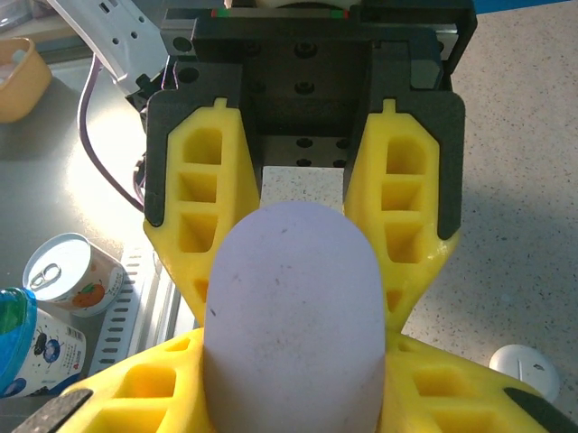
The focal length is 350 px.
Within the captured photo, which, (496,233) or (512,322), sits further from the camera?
(496,233)

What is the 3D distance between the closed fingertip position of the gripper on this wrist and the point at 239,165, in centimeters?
5.3

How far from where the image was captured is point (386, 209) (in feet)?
0.332

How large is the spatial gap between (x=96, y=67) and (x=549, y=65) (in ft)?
1.834

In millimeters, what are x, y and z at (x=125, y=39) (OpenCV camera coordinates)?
(-155, -171, 330)

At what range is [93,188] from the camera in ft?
1.657

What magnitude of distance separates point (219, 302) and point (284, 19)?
81mm

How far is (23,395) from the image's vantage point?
0.296 metres

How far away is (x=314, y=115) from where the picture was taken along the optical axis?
5.09 inches

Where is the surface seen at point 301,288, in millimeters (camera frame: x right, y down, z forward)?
(2, 15, 78)

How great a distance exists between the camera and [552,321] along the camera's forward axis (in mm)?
317

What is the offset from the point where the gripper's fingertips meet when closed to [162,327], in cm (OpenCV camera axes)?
(-13.9, 8.1, 28.4)

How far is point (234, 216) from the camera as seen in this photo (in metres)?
0.096

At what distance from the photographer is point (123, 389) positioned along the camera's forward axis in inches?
2.77

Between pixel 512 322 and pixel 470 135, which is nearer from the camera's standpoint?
pixel 512 322

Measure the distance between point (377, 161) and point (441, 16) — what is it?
52mm

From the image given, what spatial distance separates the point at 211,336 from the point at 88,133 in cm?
61.2

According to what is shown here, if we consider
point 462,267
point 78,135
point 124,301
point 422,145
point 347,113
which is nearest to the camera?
point 422,145

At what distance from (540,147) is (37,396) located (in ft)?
1.639

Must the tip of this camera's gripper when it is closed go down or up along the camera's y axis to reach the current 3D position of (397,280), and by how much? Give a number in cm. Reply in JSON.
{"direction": "up", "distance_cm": 1.9}

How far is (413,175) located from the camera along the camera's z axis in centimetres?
9.4

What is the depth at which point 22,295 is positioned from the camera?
30.5 centimetres

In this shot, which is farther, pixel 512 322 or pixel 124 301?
pixel 124 301

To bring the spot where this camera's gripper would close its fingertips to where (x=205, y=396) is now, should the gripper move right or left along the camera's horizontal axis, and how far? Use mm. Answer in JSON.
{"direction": "left", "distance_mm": 20}

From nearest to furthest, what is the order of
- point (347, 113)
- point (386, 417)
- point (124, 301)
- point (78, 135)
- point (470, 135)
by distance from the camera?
point (386, 417) < point (347, 113) < point (124, 301) < point (470, 135) < point (78, 135)

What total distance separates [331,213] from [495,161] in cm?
40.6

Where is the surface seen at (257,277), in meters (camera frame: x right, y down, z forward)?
(-0.007, 0.013, 0.080)
